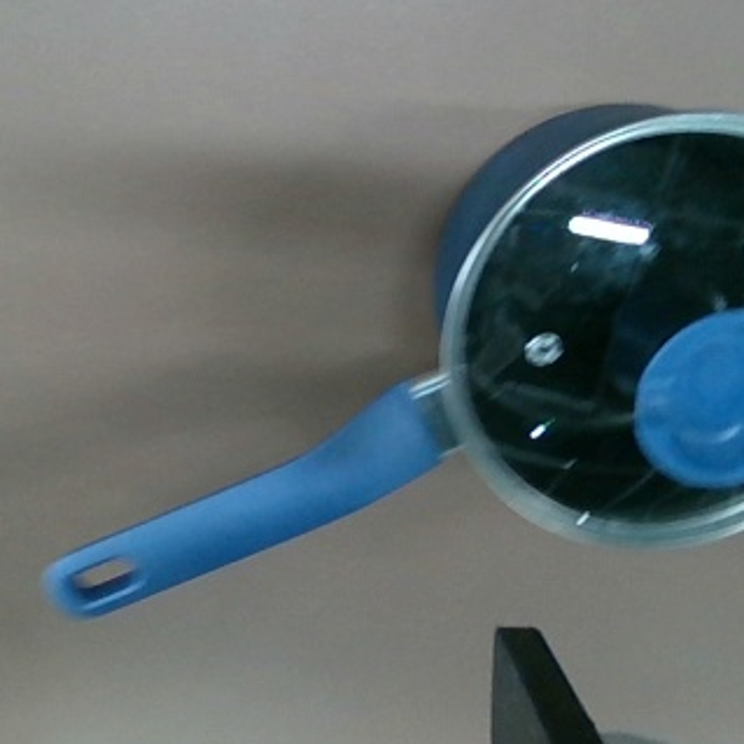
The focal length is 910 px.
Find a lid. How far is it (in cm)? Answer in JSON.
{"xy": [670, 339], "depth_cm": 32.3}
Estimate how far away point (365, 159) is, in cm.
40.0
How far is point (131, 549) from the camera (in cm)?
34.6
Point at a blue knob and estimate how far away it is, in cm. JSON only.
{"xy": [717, 402], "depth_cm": 29.6}
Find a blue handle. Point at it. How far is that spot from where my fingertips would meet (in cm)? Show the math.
Where the fingertips would meet: pixel (230, 643), depth ≈ 16.4 cm
Blue handle: pixel (385, 448), depth ≈ 34.9 cm
Forward = object depth − fingertip depth = 34.9 − 16.4 = 18.5 cm
Right of the fingertips ≈ 4.8 cm
Down from the fingertips ≈ -0.5 cm
Straight-line distance = √(forward² + right² + down²) = √(18.5² + 4.8² + (-0.5)²) = 19.1 cm
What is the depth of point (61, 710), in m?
0.495
